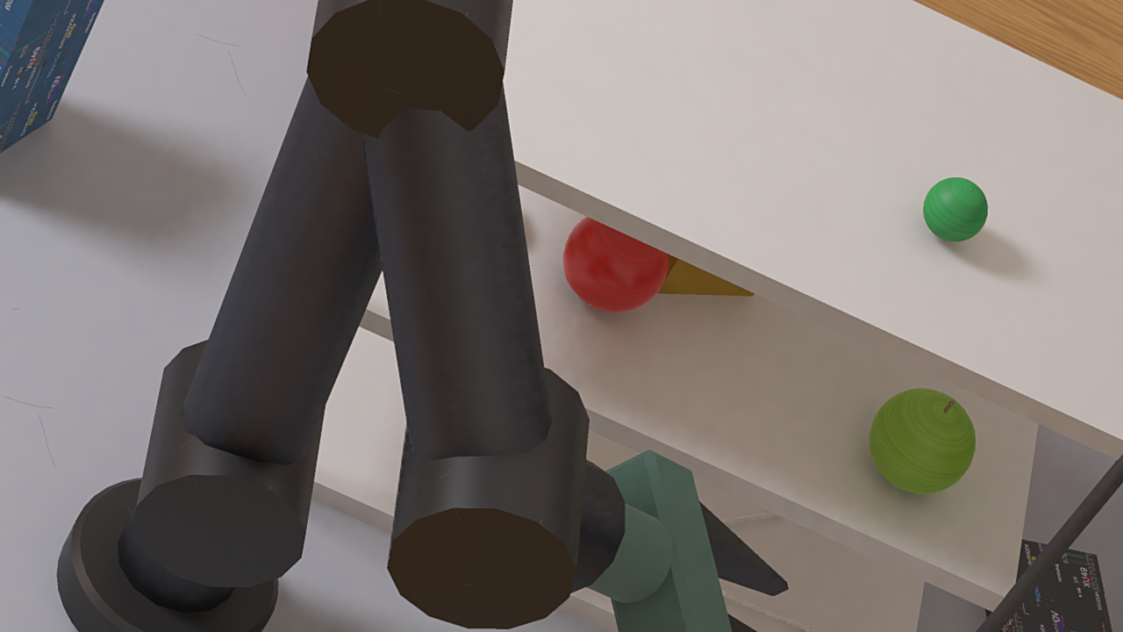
1. Which of these two is further from the camera: the spot at pixel (514, 112), the spot at pixel (243, 221)?
the spot at pixel (243, 221)
2. depth from camera for the ball near (955, 209)
2.02 m
3. The ball near (955, 209) to the spot at pixel (203, 527), how far?
0.45 m
4. Depth to the spot at pixel (528, 627), please.
2.16 m
5. Depth estimate for the spot at pixel (203, 527), please.
1.94 m
